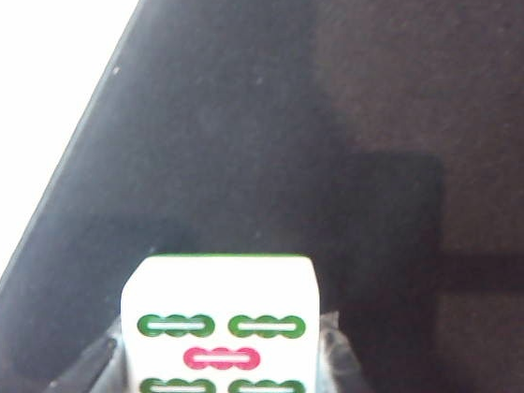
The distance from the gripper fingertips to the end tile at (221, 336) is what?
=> 3 mm
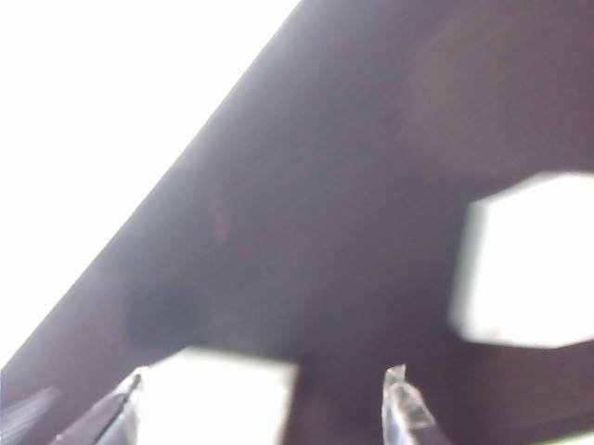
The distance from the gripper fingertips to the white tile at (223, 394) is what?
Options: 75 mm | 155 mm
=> 75 mm
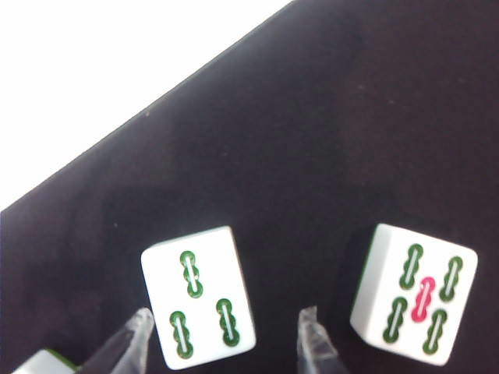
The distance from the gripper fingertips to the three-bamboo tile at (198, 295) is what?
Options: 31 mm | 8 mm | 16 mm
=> 31 mm
